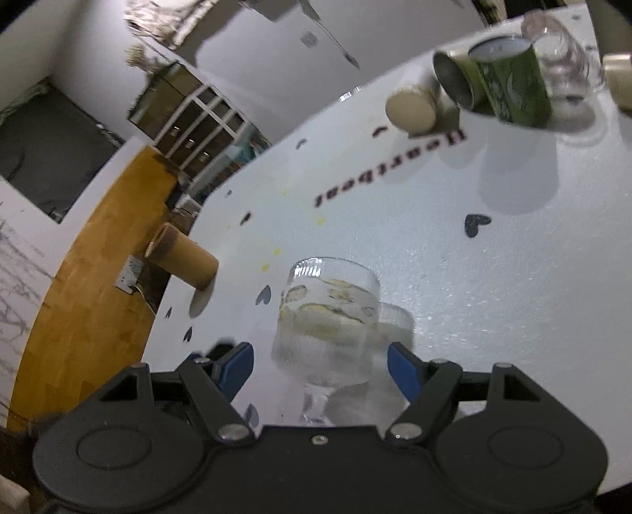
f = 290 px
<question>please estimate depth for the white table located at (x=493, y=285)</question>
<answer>180mm from the camera.</answer>
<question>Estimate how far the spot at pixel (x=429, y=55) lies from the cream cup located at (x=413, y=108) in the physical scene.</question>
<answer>I get 307mm.</answer>
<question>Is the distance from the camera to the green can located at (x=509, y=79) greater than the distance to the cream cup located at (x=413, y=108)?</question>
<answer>No</answer>
